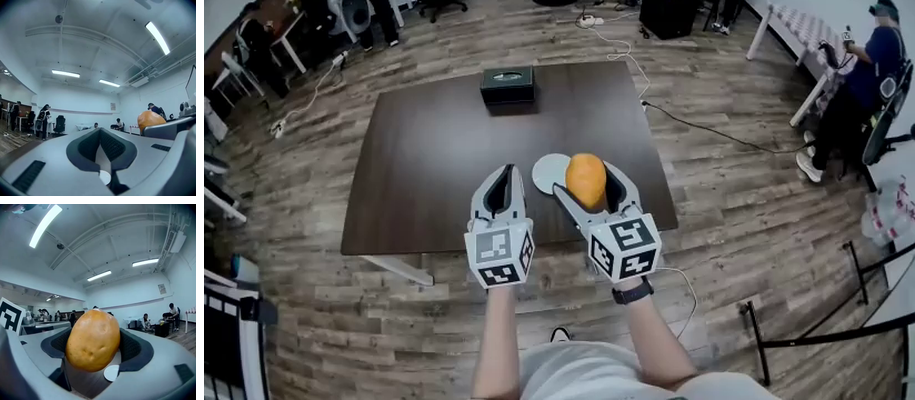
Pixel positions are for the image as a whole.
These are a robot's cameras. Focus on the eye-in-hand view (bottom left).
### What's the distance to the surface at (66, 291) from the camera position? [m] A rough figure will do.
3.18 m or so.

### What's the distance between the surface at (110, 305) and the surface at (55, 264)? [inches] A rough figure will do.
Approximately 161 in.

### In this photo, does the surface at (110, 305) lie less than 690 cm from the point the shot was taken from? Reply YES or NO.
YES.

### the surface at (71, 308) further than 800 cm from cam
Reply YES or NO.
NO.

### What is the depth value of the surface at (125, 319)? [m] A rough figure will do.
It's about 2.66 m away.

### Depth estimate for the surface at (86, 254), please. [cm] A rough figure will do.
Roughly 211 cm from the viewpoint.

